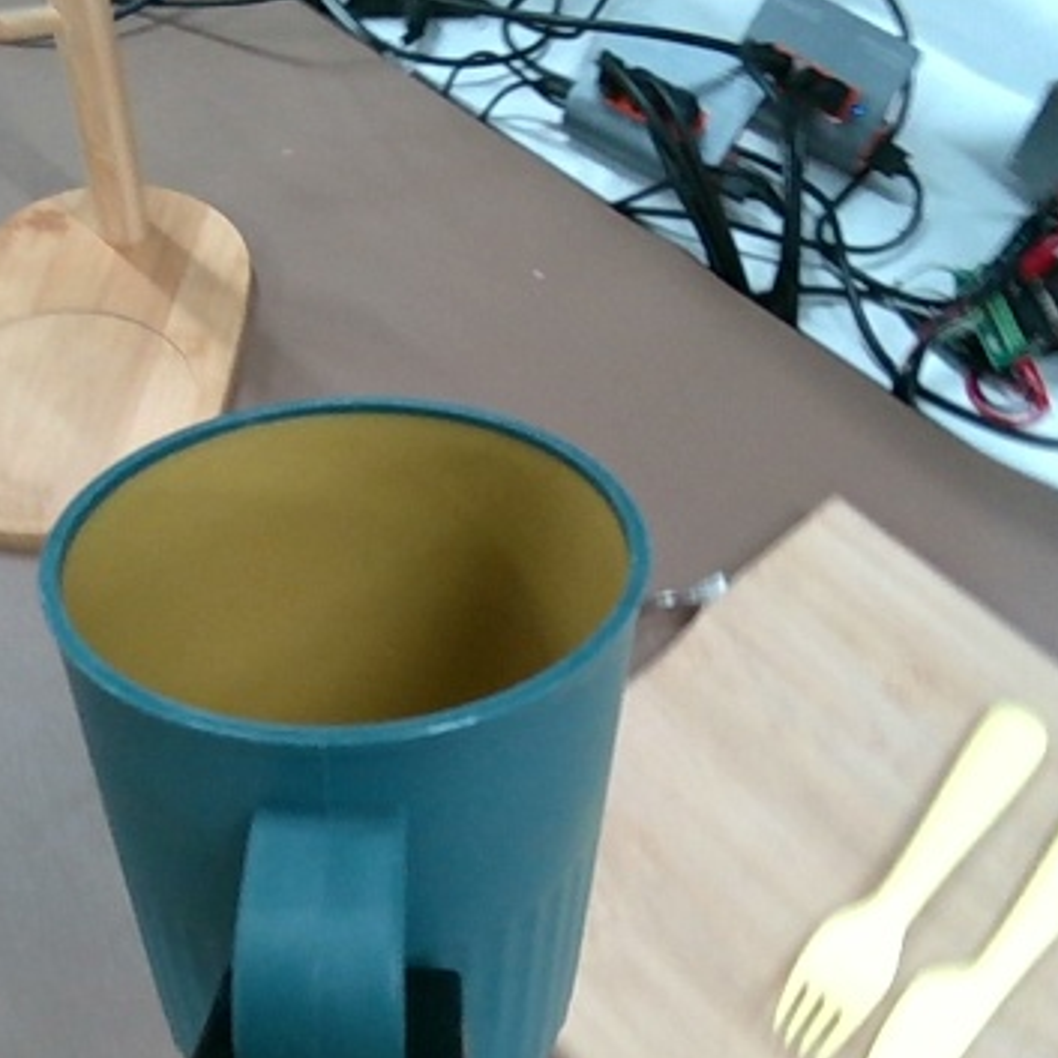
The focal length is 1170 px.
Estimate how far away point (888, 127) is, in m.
0.622
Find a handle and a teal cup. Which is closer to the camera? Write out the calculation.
Handle: pixel (1005, 750), depth ≈ 40.2 cm
Teal cup: pixel (346, 618), depth ≈ 19.5 cm
Comparison: 19.5 < 40.2
Answer: teal cup
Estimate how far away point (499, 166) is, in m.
0.607
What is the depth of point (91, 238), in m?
0.547
